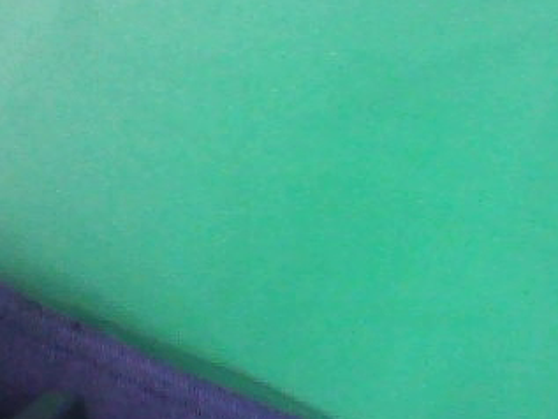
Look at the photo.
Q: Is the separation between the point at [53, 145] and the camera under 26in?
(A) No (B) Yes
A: B
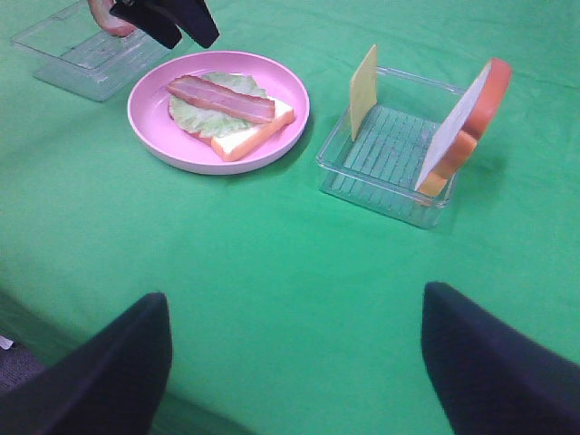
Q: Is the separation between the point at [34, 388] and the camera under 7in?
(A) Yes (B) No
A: A
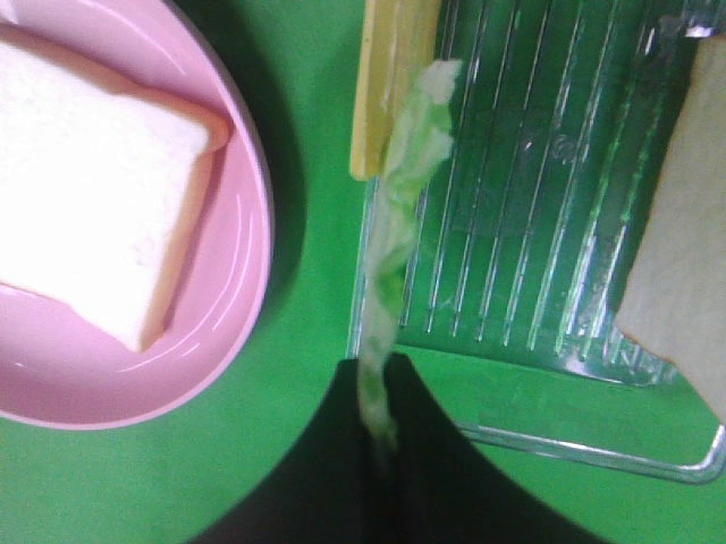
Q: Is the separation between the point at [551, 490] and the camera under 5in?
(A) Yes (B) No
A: B
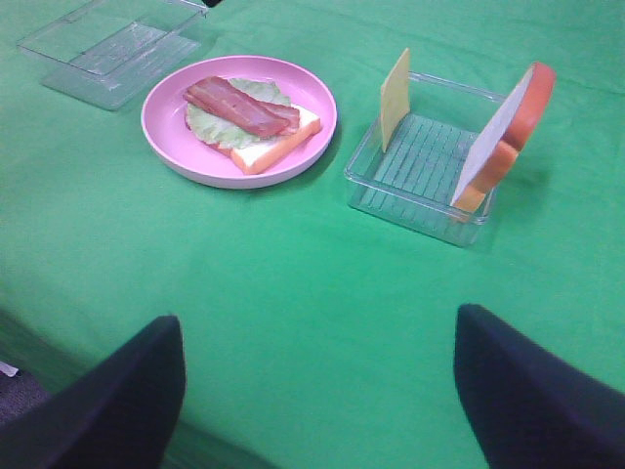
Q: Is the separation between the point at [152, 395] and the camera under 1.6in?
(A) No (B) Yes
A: A
